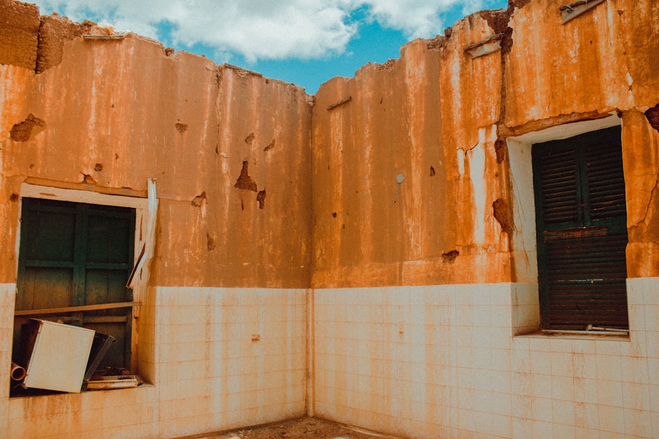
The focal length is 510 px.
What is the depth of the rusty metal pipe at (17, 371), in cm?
458.6
